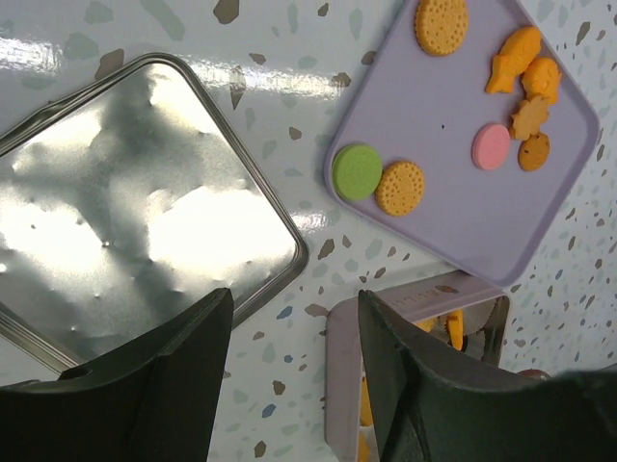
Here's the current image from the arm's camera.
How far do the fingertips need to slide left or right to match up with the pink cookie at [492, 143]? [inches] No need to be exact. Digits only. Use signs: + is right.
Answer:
7
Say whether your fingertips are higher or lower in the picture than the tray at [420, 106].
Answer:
Lower.
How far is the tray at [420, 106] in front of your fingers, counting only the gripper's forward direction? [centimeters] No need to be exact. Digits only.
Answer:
21
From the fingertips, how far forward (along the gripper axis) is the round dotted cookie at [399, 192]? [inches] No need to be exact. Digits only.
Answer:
6
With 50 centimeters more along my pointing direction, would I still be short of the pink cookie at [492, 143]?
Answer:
No.
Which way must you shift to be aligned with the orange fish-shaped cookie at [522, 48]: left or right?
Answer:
right
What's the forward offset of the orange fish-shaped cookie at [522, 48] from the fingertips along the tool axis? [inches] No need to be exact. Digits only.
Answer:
10
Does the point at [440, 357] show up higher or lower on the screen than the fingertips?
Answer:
Lower.
